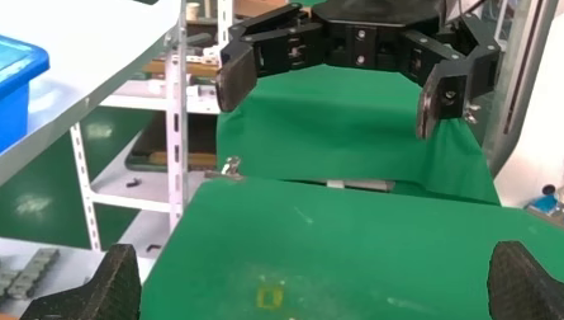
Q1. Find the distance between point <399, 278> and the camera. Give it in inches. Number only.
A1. 27.9

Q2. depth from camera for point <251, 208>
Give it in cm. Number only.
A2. 83.8

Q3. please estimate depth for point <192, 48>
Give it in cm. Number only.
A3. 177.2

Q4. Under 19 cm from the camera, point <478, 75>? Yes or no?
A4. No

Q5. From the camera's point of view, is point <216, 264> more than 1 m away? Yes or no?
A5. No

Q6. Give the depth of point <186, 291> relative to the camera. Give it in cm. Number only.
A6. 66.2

